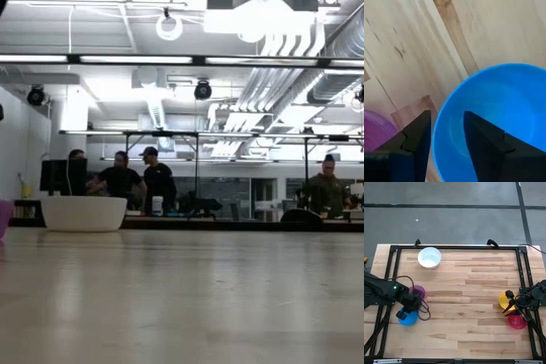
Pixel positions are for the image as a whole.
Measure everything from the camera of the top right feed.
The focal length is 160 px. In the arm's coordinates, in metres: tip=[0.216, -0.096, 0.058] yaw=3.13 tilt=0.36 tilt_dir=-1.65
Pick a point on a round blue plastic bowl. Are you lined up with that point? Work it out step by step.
Round blue plastic bowl: at (513, 116)
Where the gripper would land: (444, 113)
Gap right in the picture ≈ 0.066 m
Gap up in the picture ≈ -0.003 m
Picture right, in the arm's axes = (cos(yaw), sin(yaw)) = (cos(3.13), sin(3.13)) = (-1.000, 0.012)
Picture up, in the arm's axes = (-sin(yaw), cos(yaw)) = (-0.012, -1.000)
Move = gap right * picture right + gap up * picture up = 0.066 * (-1.000, 0.012) + (-0.003) * (-0.012, -1.000) = (-0.066, 0.004) m
New position = tip + move = (0.216, -0.096) + (-0.066, 0.004) = (0.150, -0.092) m
Length of the move = sqrt((-0.066)^2 + 0.004^2) = 0.066 m
Lined up (within 0.02 m)? 0.066 >= 0.02, so no
